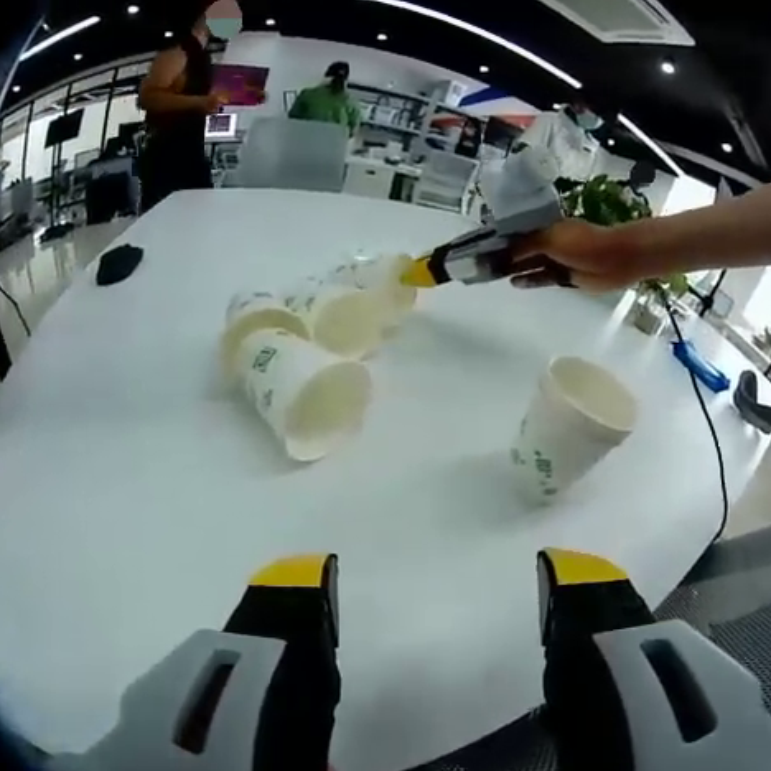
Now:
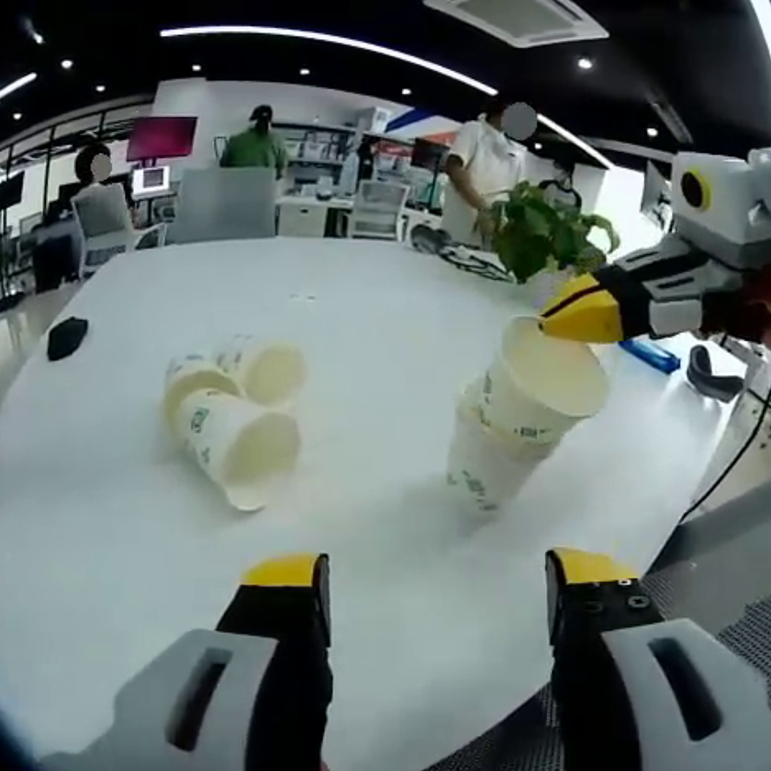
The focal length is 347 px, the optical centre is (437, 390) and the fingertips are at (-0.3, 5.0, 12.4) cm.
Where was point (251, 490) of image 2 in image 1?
[312, 439]
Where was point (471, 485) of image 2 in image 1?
[541, 465]
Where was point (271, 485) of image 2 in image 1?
[334, 437]
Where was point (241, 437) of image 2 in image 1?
[310, 384]
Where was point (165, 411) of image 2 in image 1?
[223, 346]
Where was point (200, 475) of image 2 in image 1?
[254, 417]
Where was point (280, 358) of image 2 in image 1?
[358, 307]
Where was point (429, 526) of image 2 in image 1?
[489, 501]
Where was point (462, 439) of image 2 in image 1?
[535, 420]
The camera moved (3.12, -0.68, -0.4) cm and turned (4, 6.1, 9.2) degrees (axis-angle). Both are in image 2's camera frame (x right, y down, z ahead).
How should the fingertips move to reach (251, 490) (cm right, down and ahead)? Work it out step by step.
Same point in image 1: (312, 439)
Lens distortion: too large to triangulate
Estimated depth ≈ 20.8 cm
Right of the camera ≈ -12.9 cm
Down from the camera ≈ 6.9 cm
From the fingertips = (right, down, depth) − fingertips = (-12.9, 6.9, 20.8) − (-0.3, 5.0, 12.4) = (-12.6, 1.9, 8.4) cm
If I closed now, would that point be between the fingertips? no
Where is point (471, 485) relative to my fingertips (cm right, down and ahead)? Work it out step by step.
Same point in image 1: (541, 465)
Lens distortion: too large to triangulate
Estimated depth ≈ 23.3 cm
Right of the camera ≈ 2.4 cm
Down from the camera ≈ 6.5 cm
From the fingertips = (right, down, depth) − fingertips = (2.4, 6.5, 23.3) − (-0.3, 5.0, 12.4) = (2.7, 1.5, 10.9) cm
If I closed now, would that point be between the fingertips? no
